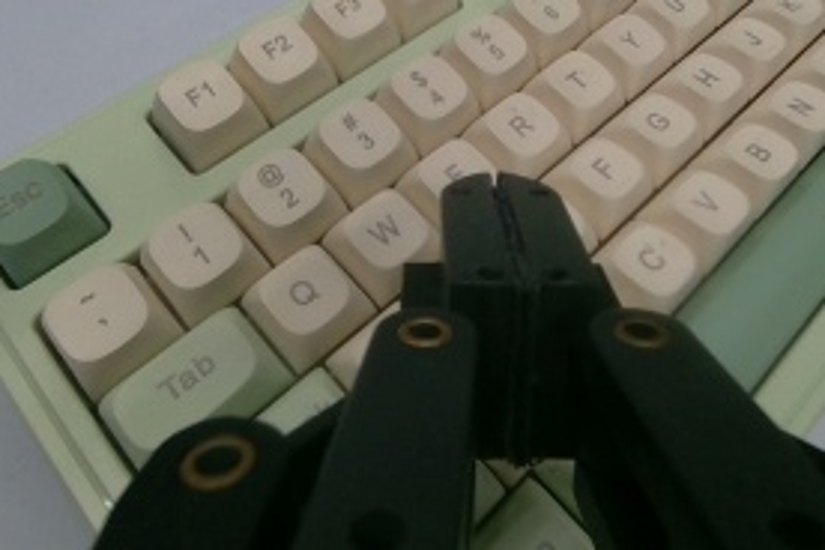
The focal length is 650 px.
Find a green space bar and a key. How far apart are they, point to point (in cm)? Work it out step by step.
Green space bar: at (757, 300), depth ≈ 12.0 cm
Key: at (109, 327), depth ≈ 10.7 cm
Offset across the image ≈ 11.5 cm
Depth offset = 12.0 - 10.7 = 1.3 cm
Straight-line distance = √(offset across the image² + depth offset²) = √(11.5² + 1.3²) = 11.6 cm
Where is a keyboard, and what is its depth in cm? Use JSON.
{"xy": [715, 31], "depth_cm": 16.5}
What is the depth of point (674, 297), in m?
0.120
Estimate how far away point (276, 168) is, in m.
0.125
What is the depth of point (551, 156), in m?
0.137
